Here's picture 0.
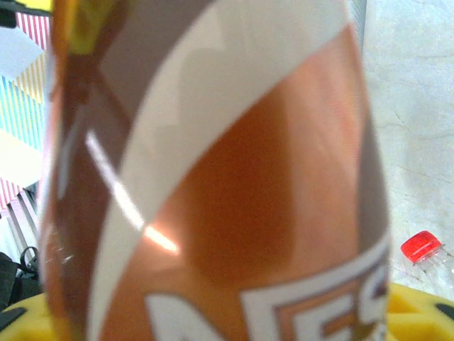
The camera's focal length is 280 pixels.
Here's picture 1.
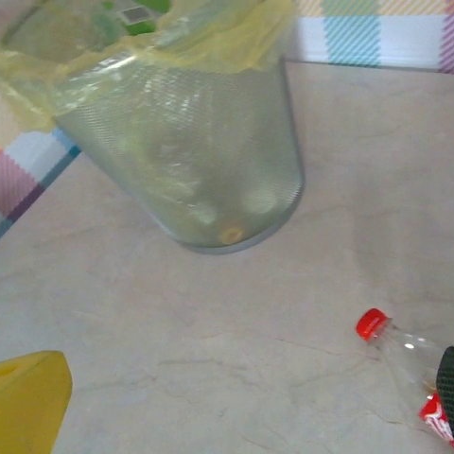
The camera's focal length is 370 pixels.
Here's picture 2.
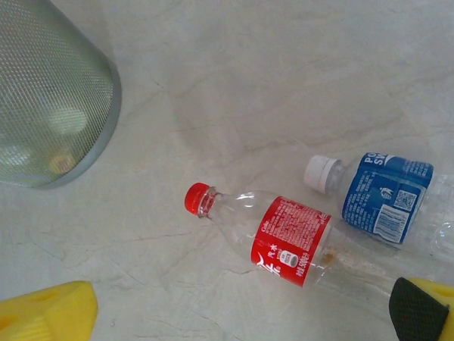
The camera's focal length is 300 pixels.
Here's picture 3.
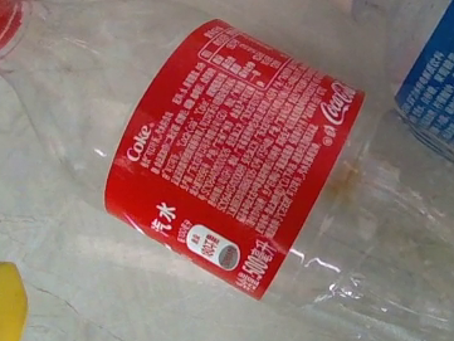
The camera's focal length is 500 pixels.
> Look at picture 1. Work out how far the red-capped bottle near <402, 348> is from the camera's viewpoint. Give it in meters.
0.349
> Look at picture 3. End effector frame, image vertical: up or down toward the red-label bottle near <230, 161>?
up
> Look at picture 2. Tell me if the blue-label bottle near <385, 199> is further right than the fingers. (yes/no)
yes
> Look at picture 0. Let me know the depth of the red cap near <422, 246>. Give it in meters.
0.242
